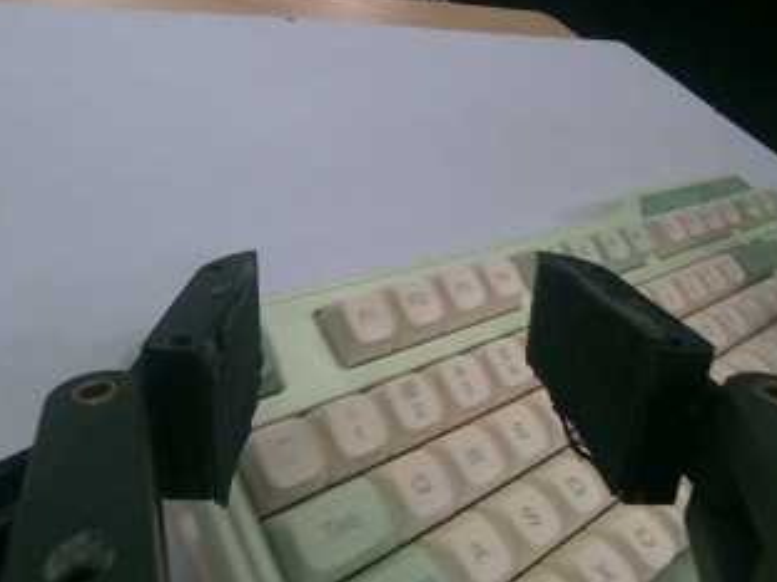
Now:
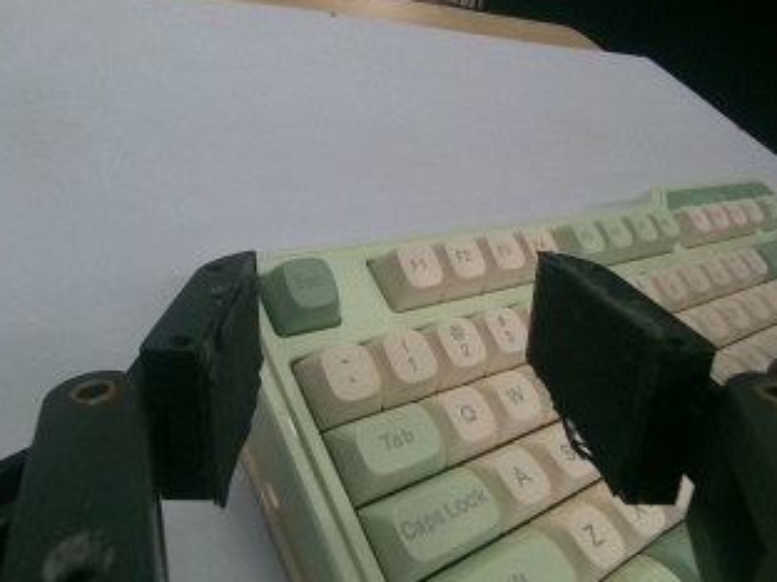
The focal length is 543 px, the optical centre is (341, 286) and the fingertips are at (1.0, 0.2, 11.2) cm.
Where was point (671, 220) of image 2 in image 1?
[642, 231]
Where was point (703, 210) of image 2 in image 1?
[676, 217]
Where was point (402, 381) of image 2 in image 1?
[348, 455]
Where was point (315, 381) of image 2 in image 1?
[251, 467]
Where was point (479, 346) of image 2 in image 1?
[433, 402]
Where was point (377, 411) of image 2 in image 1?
[322, 489]
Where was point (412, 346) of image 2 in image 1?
[358, 414]
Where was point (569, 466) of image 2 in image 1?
[530, 532]
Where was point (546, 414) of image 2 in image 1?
[507, 470]
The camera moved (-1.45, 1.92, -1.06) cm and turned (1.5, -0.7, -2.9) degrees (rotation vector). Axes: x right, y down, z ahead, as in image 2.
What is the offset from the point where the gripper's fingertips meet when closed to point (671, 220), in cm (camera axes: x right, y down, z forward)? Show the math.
Match in image 1: (642, 231)
Lens distortion: small
With the camera's turn undone = (642, 231) rotated by (-1.5, 0.7, 2.9) degrees = (652, 261)
Shift in y = 261 - 220 = 41 px
Pixels from centre = 261 - 286 = -25 px
Depth = (focal length * move down - pixels from centre * move ahead) / shift = (543 * 1.92 - (-25) * (-1.06)) / 41 = (1042.56 - 26.5) / 41 = 1016.06 / 41 = 24.8 cm
Right of the camera ~ 15.2 cm
Down from the camera ~ -3.0 cm
Offset = (right, down, depth) - fingertips = (15.2, -3.0, 24.8) - (1.0, 0.2, 11.2) = (14.2, -3.2, 13.6) cm
Between the fingers? no
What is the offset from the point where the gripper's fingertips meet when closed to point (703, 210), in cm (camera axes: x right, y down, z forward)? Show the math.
Match in image 1: (676, 217)
Lens distortion: small
With the camera's turn undone = (676, 217) rotated by (-1.5, 0.7, 2.9) degrees = (687, 248)
Shift in y = 248 - 210 = 38 px
Pixels from centre = 248 - 286 = -38 px
Depth = (focal length * move down - pixels from centre * move ahead) / shift = (543 * 1.92 - (-38) * (-1.06)) / 38 = (1042.56 - 40.28) / 38 = 1002.28 / 38 = 26.4 cm
Right of the camera ~ 17.8 cm
Down from the camera ~ -3.7 cm
Offset = (right, down, depth) - fingertips = (17.8, -3.7, 26.4) - (1.0, 0.2, 11.2) = (16.8, -3.9, 15.2) cm
Between the fingers? no
